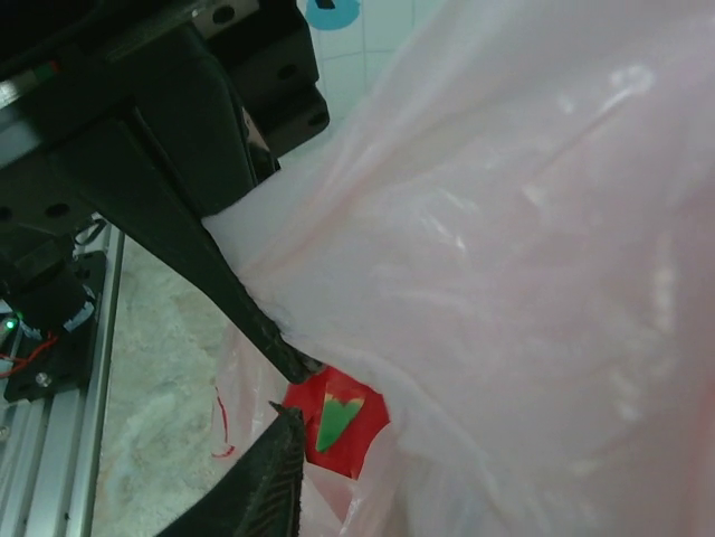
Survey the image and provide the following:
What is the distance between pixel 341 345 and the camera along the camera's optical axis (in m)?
0.117

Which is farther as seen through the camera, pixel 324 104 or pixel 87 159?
pixel 324 104

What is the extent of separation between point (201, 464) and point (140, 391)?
102 mm

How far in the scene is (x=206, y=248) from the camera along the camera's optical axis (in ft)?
0.339

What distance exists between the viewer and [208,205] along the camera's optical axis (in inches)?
4.08

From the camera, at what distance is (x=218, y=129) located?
0.333 feet

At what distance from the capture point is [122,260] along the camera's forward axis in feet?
1.758

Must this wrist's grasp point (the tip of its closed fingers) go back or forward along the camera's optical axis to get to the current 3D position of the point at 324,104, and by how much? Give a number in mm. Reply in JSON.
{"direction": "forward", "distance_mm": 57}

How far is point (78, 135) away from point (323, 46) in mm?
659

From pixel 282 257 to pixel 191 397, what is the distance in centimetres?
33.6

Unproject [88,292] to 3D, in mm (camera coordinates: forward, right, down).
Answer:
(468, -295, 25)

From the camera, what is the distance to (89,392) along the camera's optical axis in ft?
1.313

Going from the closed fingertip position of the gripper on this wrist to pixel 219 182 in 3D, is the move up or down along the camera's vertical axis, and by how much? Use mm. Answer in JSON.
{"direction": "up", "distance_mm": 55}

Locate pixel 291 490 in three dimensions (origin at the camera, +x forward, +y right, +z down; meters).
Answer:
(0.086, -0.014, 0.044)

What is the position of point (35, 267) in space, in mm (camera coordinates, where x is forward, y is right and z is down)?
(387, -292, -1)

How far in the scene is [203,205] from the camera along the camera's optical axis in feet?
0.340

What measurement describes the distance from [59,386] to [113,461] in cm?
9.9

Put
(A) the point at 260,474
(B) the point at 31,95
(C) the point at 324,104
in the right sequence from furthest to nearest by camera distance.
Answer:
(C) the point at 324,104
(B) the point at 31,95
(A) the point at 260,474

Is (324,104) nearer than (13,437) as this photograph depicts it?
Yes

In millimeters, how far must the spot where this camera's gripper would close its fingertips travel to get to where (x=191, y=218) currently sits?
63

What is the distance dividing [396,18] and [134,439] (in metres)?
0.671

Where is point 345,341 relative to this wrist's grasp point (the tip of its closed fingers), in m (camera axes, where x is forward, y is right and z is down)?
(0.023, -0.006, -0.015)

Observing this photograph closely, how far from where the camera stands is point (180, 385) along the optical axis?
0.403 metres

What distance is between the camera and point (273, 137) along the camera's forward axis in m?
0.149

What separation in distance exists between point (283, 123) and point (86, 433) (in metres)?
0.359

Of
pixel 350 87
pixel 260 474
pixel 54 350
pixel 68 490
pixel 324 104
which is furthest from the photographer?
pixel 350 87

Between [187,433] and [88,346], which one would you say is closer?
[187,433]
